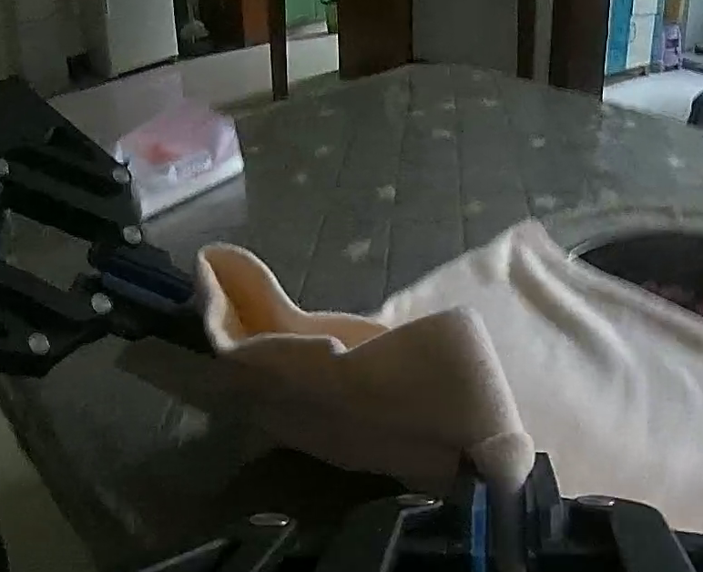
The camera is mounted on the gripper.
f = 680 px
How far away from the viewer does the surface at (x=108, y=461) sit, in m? 0.323 metres.
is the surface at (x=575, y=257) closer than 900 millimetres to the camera Yep.
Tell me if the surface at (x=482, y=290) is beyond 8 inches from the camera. Yep.
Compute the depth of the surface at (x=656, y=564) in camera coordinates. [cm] 7.4 centimetres.
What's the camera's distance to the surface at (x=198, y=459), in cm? 32.0 centimetres.
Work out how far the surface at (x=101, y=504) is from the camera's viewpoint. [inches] 11.8 inches.
